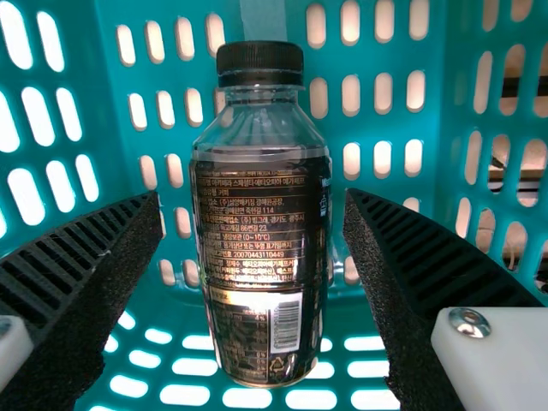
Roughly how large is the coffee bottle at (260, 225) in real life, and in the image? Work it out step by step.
Real span ~ 16.3 cm
Edge pixels: (260, 41), (260, 387)
Apparent span = 387 - 41 = 346 px
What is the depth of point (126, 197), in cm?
21.5
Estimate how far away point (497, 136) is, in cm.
14.5
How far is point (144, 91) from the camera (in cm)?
20.3
